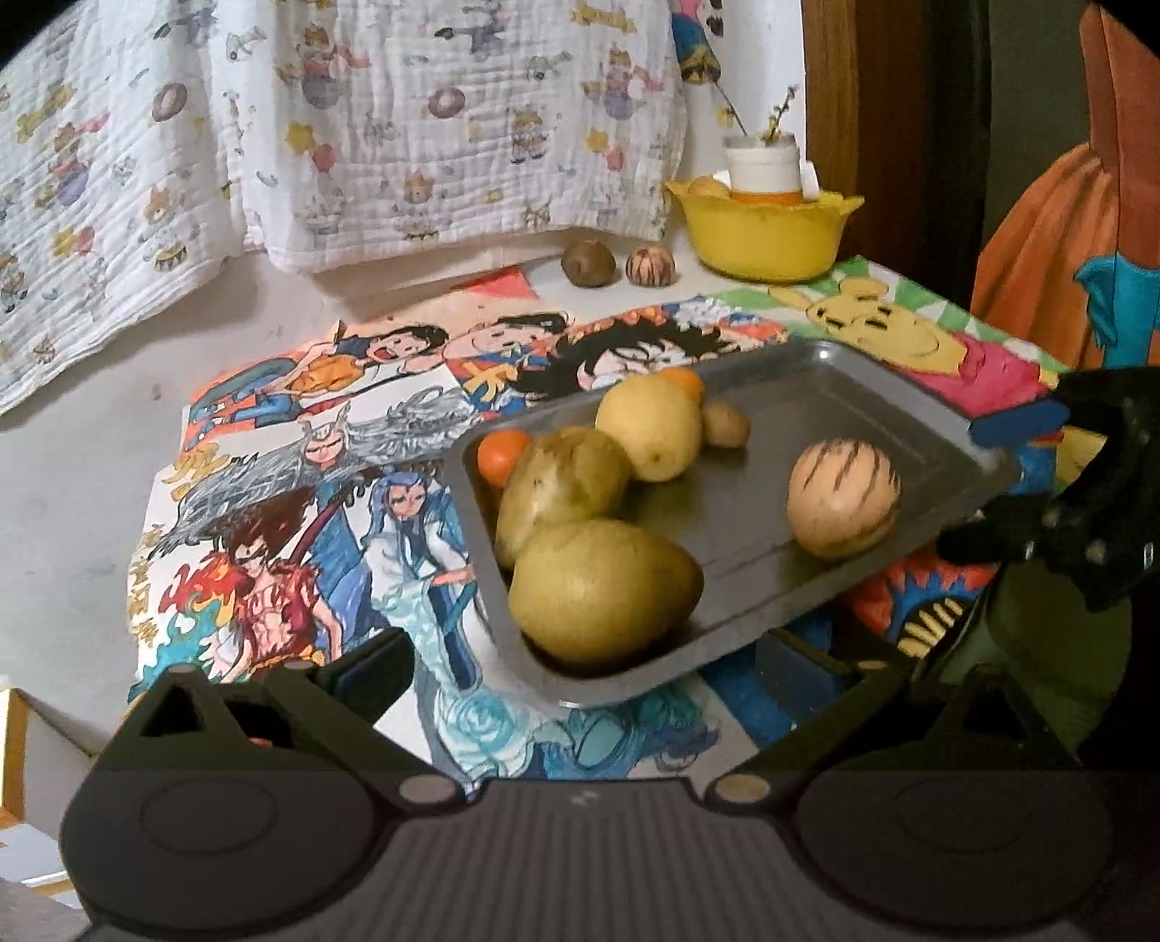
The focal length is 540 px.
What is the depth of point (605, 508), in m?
0.23
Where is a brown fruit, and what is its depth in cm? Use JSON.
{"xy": [589, 263], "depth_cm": 52.6}
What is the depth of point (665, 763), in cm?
16.9
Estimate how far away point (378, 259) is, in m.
0.43
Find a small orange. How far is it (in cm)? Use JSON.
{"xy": [501, 446], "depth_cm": 28.9}
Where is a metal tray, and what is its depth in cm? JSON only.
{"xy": [803, 393], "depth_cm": 34.3}
